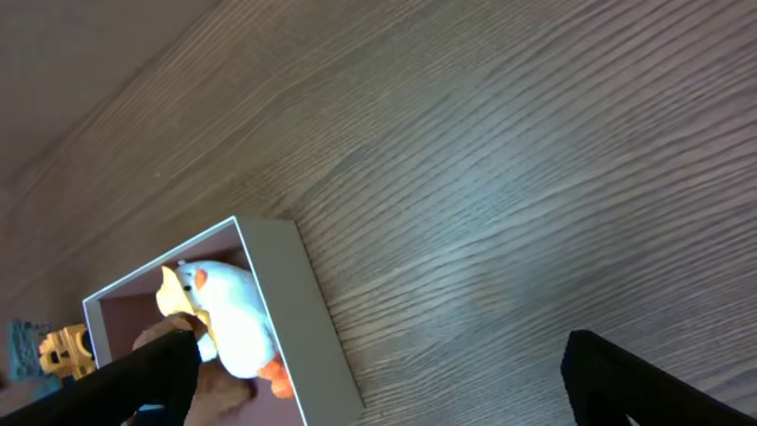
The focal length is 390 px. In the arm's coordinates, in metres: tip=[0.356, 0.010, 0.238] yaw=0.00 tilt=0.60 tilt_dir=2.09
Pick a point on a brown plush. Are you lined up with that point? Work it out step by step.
Brown plush: pixel (225, 391)
Where the gripper would land, going straight down: (469, 275)
Error right in the picture ≈ -0.221 m
Error up in the picture ≈ -0.113 m
Picture right, in the arm's axes = (cos(yaw), sin(yaw)) = (cos(0.00), sin(0.00)) = (1.000, 0.000)
Picture up, in the arm's axes = (-sin(yaw), cos(yaw)) = (0.000, 1.000)
Move = error right · picture right + error up · picture up = -0.221 · (1.000, 0.000) + (-0.113) · (0.000, 1.000) = (-0.221, -0.113) m
Goal = tip + move = (0.356, 0.010) + (-0.221, -0.113) = (0.135, -0.103) m
Distance to move = √((-0.221)² + (-0.113)²) = 0.248 m
Lined up (within 0.02 m)? 0.248 ≥ 0.02, so no
